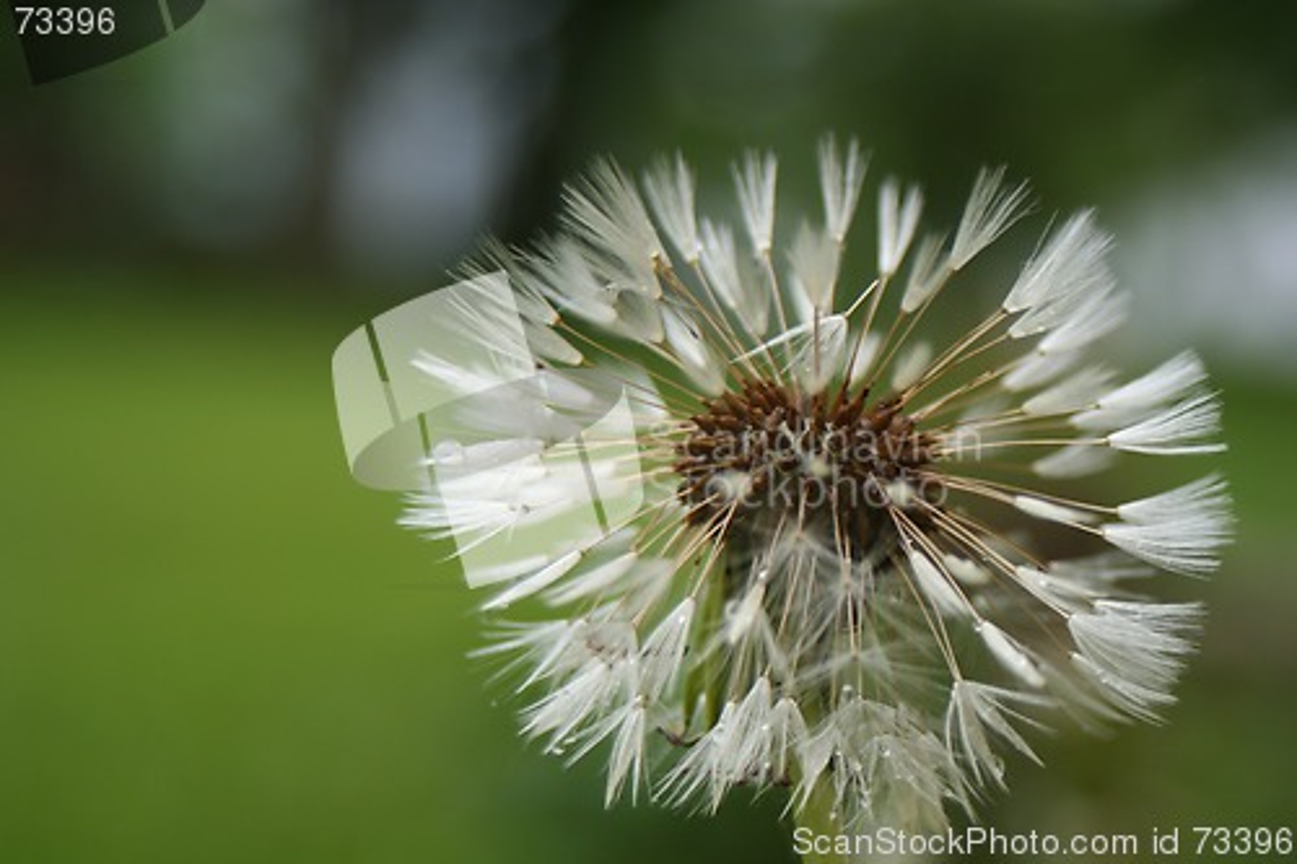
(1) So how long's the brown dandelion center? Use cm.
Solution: 1.2 cm
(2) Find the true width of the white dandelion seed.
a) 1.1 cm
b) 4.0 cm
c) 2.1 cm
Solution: b)
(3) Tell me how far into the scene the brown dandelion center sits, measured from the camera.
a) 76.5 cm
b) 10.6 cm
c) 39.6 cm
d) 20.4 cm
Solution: b)
